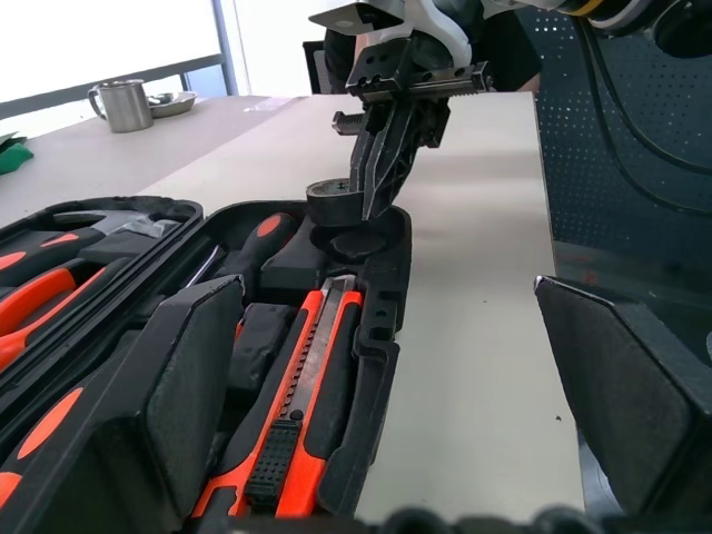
> Seen from the camera, which is farther off, the tool case at 372,334 or the spot at pixel 468,468?
tool case at 372,334
> Nearer to camera: the spot at pixel 564,500, or the spot at pixel 603,394?
spot at pixel 603,394
> Now determine: the spot at pixel 277,404 or the spot at pixel 585,51, which is farther from the camera?
spot at pixel 585,51
> Tell me by how much the spot at pixel 382,126 is farther from the camera than the spot at pixel 573,342. [centimetres] A rough figure will do.
16
